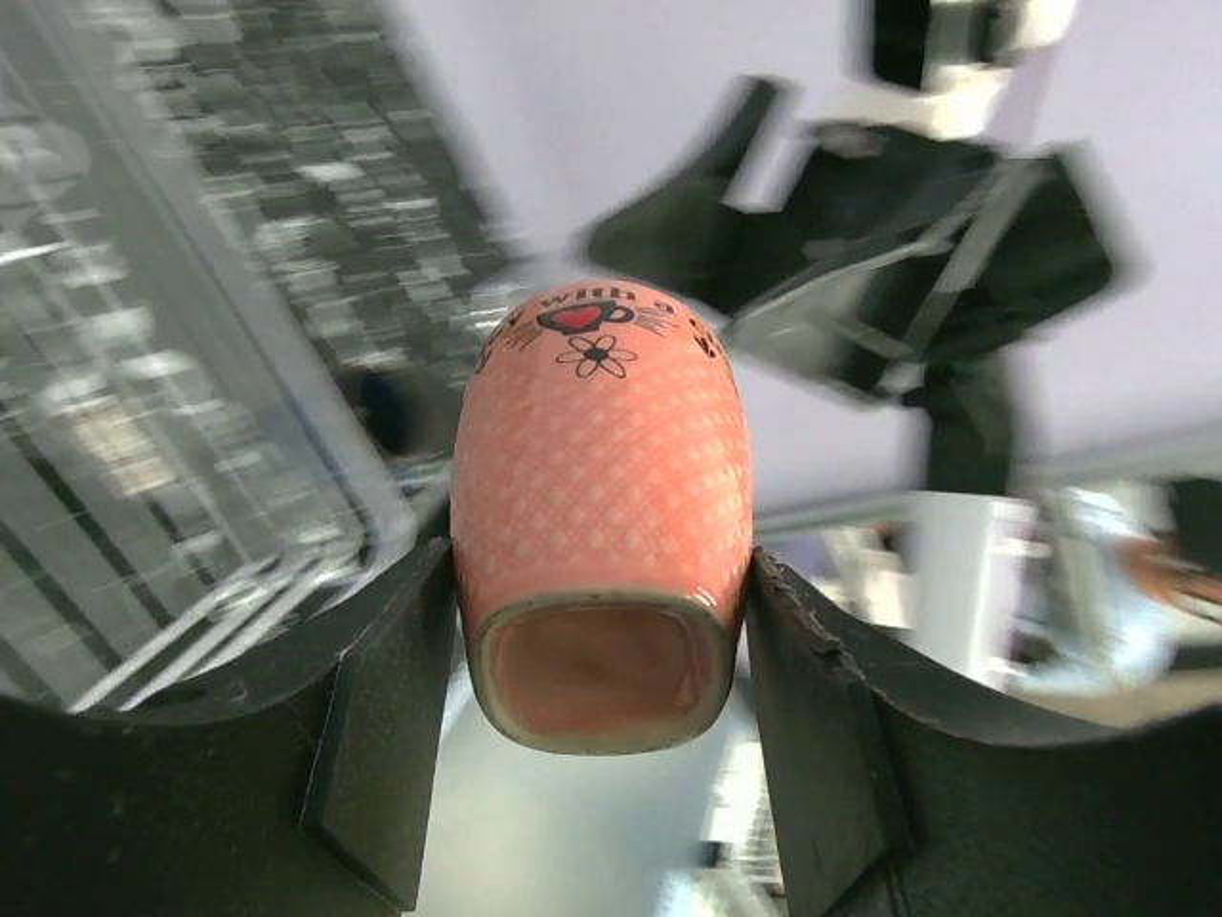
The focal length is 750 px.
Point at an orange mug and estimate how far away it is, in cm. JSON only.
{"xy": [600, 505], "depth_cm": 11.9}
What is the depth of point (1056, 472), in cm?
73.3
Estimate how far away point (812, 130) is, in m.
0.32
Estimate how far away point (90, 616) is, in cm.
36.7
